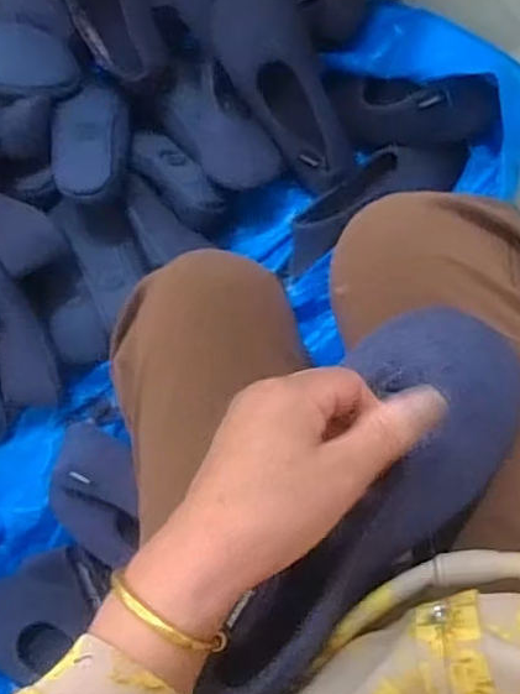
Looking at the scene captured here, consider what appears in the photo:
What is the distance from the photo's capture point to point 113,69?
900mm

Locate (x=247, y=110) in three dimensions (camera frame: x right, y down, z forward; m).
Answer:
(-0.013, -0.285, 0.876)

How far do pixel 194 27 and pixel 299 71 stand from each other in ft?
0.467

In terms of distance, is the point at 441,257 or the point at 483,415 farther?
the point at 441,257

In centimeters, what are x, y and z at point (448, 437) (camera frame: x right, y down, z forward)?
(9.6, 4.6, 34.2)

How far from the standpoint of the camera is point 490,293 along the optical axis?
388 millimetres

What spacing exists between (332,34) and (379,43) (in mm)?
55

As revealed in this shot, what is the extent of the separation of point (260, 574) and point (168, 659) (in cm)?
4.7

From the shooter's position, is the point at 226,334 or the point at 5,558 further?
the point at 5,558

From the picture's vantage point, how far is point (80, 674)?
25.0 cm

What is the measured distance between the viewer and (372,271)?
0.414 meters

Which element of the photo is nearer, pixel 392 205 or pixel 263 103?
pixel 392 205

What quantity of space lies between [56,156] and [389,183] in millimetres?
398

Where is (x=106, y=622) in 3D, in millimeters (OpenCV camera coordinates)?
(-60, 108, 265)

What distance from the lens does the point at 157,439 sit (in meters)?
0.423

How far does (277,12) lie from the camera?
32.00 inches

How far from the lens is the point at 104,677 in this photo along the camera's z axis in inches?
9.77

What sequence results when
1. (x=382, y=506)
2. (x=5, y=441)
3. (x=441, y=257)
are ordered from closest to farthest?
(x=382, y=506) < (x=441, y=257) < (x=5, y=441)

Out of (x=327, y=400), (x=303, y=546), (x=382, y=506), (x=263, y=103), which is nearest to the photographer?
(x=303, y=546)

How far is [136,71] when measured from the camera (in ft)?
2.918

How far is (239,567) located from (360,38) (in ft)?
2.364

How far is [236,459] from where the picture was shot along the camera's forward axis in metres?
0.284

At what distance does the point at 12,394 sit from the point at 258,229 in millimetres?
376
